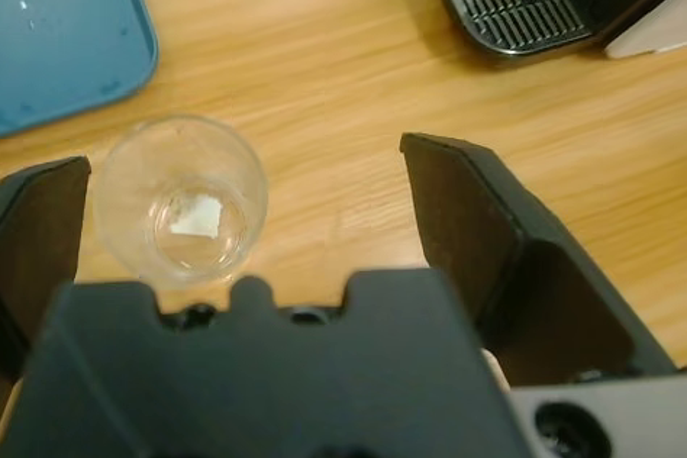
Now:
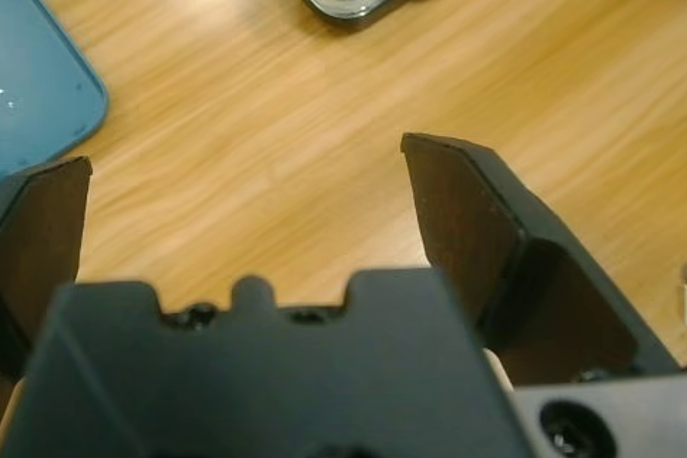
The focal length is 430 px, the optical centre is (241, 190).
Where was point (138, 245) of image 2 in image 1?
[143, 265]
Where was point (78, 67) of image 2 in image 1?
[130, 5]
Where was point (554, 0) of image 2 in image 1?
out of view
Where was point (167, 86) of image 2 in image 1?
[236, 66]
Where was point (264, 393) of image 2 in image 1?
on the gripper
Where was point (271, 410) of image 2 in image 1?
on the gripper
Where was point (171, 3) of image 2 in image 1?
out of view
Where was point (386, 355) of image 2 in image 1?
on the gripper
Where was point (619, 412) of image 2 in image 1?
on the gripper
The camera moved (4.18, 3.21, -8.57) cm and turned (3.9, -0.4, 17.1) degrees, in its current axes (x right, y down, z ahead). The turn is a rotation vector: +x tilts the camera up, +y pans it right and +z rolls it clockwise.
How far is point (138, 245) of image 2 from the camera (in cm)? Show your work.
Match in image 1: (143, 265)
Lens distortion: small
Without the rotation = (143, 265) rotated by (-3.9, 0.4, -17.1) degrees = (176, 321)
Parallax in y = 321 - 245 = 76 px
Pixels from centre = 321 - 190 = 131 px
Depth = (focal length · move down - pixels from centre · move ahead) / parallax = (430 · 3.21 - 131 · (-8.57)) / 76 = (1380.3 - (-1122.67)) / 76 = 2502.97 / 76 = 32.9 cm
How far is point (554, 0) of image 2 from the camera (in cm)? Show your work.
Match in image 1: out of view, so can't triangulate
Estimated depth ≈ 36.7 cm
